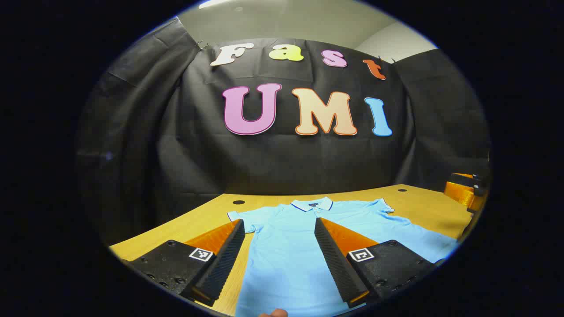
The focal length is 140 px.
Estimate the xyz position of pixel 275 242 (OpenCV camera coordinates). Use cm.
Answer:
(-1.4, 19.7, 25.7)

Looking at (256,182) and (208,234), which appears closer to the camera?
(208,234)

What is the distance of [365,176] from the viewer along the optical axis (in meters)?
0.684

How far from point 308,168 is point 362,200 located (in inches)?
12.23

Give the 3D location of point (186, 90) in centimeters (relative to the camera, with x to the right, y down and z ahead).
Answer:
(-60.9, -52.3, 64.0)

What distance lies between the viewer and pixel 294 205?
1.665 feet

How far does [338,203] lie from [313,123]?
44.0 cm

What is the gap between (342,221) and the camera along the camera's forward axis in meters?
0.338

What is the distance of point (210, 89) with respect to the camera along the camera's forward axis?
652 mm

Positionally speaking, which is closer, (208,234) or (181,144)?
(208,234)

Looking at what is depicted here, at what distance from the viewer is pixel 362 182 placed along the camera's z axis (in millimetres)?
687

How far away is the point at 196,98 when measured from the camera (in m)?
0.648

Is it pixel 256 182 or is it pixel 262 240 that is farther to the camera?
pixel 256 182

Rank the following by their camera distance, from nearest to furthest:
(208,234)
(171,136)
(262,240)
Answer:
(208,234)
(262,240)
(171,136)

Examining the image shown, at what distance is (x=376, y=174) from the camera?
67.9cm

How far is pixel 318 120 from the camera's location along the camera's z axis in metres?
0.670

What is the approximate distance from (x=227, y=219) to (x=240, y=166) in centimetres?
35.5

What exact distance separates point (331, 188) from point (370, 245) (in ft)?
2.121

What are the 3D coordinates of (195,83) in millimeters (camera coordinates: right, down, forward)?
(-552, -574, 644)

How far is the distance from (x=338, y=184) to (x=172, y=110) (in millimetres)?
1105

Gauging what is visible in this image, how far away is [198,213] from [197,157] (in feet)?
1.284

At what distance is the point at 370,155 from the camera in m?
0.676

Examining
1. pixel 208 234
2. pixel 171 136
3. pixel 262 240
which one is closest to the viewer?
pixel 208 234
